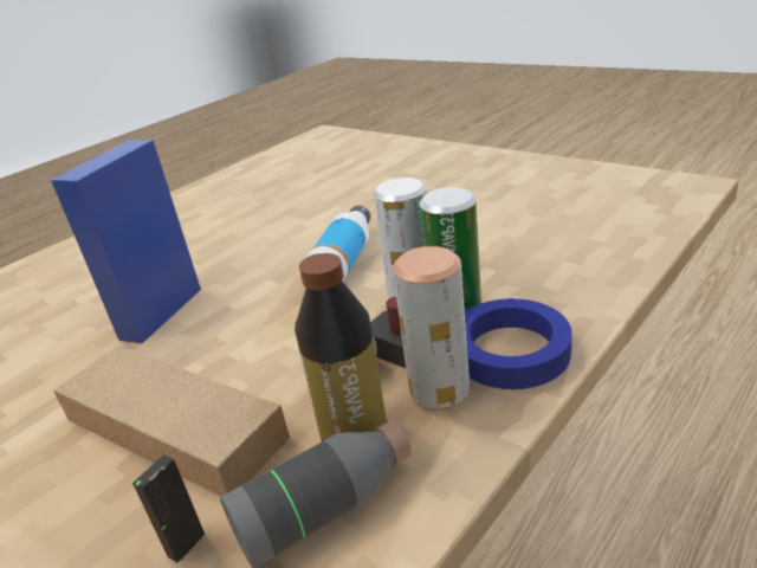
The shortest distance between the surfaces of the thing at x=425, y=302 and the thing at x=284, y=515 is 5.2 centimetres.
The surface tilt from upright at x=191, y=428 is 90 deg.
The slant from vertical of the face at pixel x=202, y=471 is 0 deg.
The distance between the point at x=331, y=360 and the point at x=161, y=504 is 14.7 centimetres.
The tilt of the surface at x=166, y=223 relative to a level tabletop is 90 deg.
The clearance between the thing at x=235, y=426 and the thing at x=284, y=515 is 2.7 centimetres.
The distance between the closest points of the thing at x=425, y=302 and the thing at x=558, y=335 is 0.5 centimetres.
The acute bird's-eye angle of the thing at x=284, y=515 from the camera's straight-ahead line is 62 deg.
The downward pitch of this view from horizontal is 31 deg.
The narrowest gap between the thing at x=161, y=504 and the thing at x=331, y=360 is 10.9 centimetres.
